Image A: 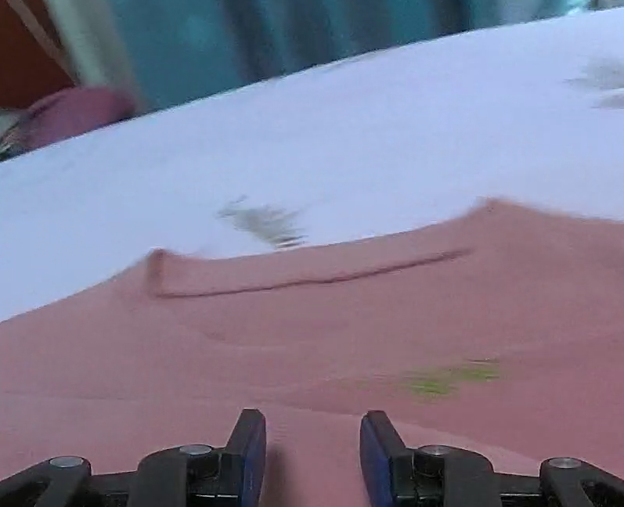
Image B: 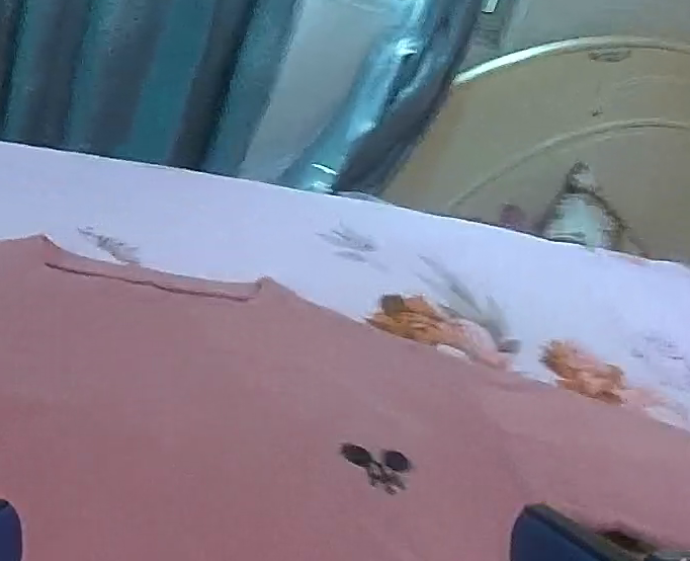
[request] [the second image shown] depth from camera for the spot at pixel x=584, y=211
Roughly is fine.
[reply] The spot at pixel x=584, y=211 sits about 1.76 metres away.
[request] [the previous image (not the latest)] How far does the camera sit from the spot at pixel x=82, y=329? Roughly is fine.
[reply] I'd estimate 0.28 metres.
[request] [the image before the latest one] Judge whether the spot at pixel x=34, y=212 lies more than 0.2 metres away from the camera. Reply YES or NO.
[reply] YES
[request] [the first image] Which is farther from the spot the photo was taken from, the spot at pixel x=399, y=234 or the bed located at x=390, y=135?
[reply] The bed located at x=390, y=135 is more distant.
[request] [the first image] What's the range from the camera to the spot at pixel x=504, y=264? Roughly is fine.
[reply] About 0.24 metres from the camera.
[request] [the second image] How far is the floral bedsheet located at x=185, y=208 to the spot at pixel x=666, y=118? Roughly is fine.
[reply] About 1.53 metres.
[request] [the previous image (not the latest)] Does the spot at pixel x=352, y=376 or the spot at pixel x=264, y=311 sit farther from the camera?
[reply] The spot at pixel x=264, y=311 is further.
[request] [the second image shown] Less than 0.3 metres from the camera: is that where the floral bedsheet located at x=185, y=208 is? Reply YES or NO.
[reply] NO
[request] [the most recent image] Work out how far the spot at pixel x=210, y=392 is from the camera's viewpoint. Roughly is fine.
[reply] 0.45 metres from the camera.
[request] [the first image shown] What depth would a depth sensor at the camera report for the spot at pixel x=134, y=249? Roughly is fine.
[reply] Estimated at 0.33 metres.
